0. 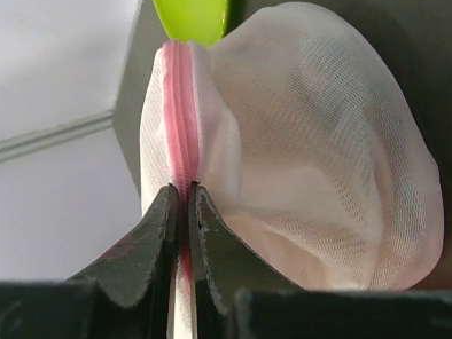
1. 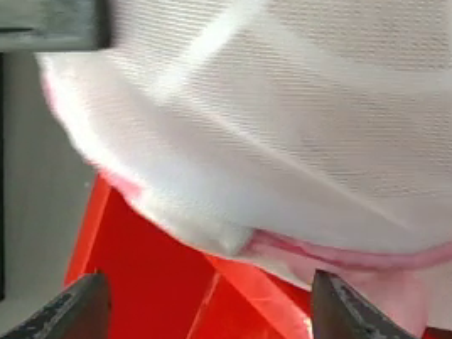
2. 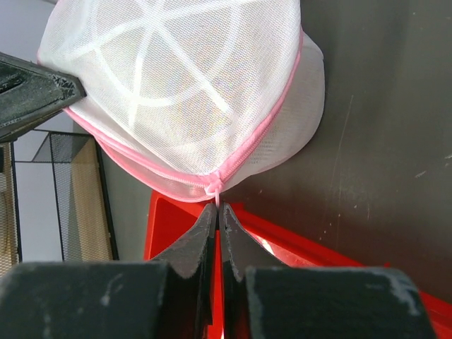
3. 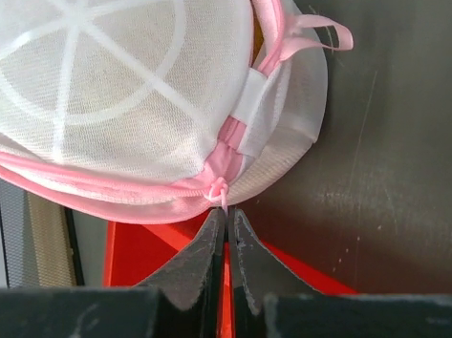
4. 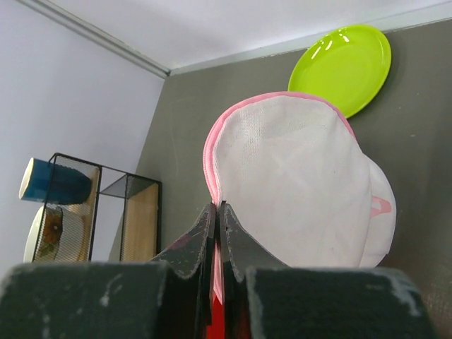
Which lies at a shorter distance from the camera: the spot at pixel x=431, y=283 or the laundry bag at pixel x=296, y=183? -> laundry bag at pixel x=296, y=183
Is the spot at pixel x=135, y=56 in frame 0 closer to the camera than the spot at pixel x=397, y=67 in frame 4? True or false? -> False
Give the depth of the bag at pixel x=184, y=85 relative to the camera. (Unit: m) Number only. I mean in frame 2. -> 0.153
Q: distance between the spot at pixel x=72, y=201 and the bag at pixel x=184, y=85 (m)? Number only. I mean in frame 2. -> 0.632
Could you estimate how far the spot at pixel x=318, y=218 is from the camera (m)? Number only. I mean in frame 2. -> 0.251
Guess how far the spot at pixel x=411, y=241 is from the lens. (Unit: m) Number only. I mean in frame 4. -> 0.291
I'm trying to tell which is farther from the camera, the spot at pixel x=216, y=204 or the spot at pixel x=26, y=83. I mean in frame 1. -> spot at pixel x=26, y=83
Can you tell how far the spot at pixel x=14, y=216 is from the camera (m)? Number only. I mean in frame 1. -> 0.533
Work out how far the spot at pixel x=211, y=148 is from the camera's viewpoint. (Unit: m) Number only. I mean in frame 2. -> 0.149
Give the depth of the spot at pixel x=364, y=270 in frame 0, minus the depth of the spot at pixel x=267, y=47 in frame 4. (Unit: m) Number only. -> -0.370
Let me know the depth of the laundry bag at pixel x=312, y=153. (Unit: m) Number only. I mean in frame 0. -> 0.180
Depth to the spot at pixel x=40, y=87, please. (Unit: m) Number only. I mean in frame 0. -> 0.686
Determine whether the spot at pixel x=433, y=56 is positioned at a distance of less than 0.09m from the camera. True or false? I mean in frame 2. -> False
